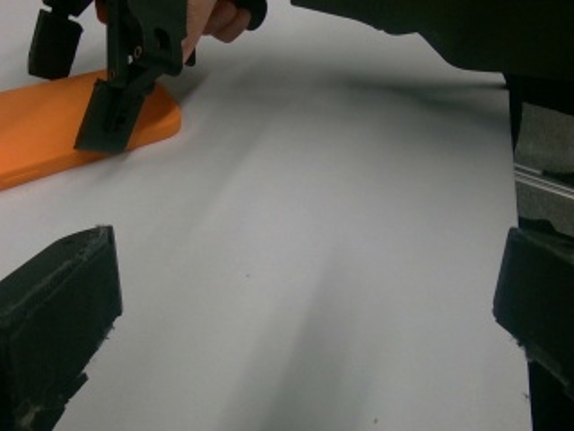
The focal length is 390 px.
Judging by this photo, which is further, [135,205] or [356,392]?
[135,205]

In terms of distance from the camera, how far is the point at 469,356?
0.176 m

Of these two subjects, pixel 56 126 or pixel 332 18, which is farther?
pixel 332 18

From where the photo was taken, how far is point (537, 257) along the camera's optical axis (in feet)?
0.251

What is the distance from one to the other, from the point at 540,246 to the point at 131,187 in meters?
0.191

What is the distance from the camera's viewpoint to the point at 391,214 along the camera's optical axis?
0.739 ft

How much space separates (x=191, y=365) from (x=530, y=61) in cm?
26.7

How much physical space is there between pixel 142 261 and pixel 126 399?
62 millimetres

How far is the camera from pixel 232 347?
16.3 centimetres

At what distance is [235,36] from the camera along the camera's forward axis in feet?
0.837

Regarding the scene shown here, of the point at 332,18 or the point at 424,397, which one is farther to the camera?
the point at 332,18

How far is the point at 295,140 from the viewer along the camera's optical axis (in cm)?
25.5

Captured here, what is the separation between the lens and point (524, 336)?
81mm

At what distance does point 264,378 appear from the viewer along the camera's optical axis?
15.7cm

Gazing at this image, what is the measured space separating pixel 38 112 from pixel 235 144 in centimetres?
11.7

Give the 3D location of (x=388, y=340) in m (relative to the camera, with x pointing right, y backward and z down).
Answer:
(0.045, -0.176, 0.056)

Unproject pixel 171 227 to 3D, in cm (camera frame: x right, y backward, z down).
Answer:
(-5.9, -19.8, 0.6)

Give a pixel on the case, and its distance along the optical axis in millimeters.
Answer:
(0,142), 202 millimeters
